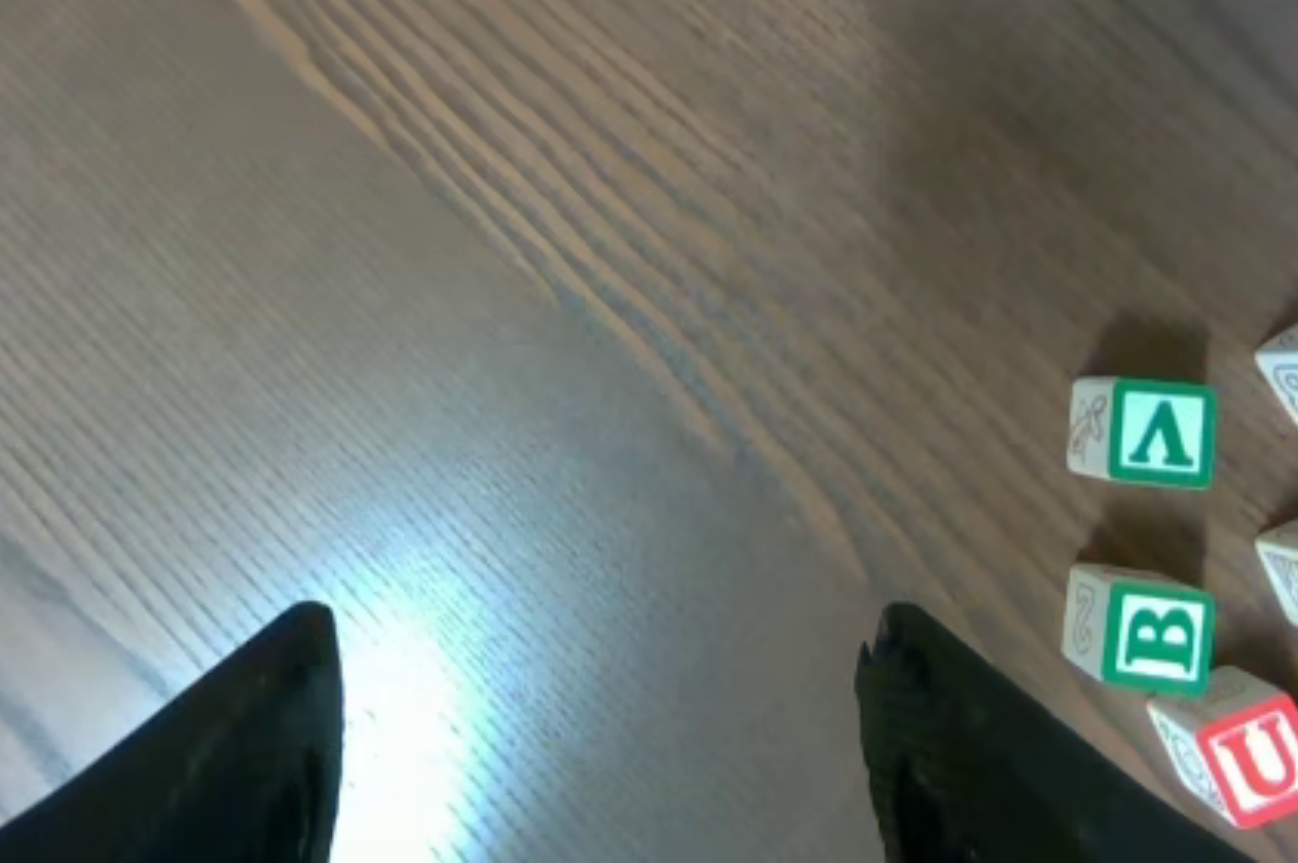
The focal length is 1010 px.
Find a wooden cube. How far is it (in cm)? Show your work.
Position in the image: (1136, 614)
Opposite edges: (1130, 685), (1146, 576)
Apparent span = sqrt((1146 - 1130)**2 + (685 - 576)**2) = 110 px
Physical span ~ 3.2 cm
Depth = focal length * physical span / apparent span = 1010 * 3.2 / 110 = 29.4 cm
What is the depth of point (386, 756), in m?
0.335
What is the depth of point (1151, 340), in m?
0.324
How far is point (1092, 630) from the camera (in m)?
0.299
